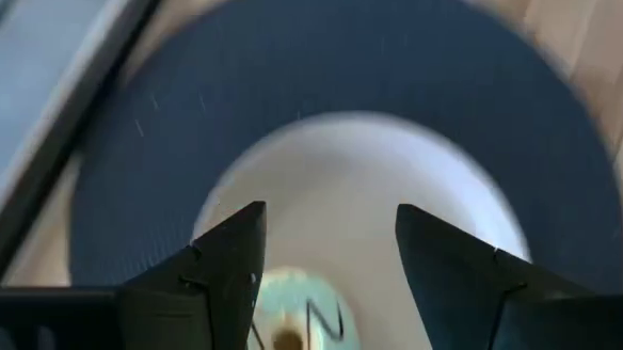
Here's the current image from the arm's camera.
does the donut seen at (296, 318) fall within 30 cm of gripper tips
yes

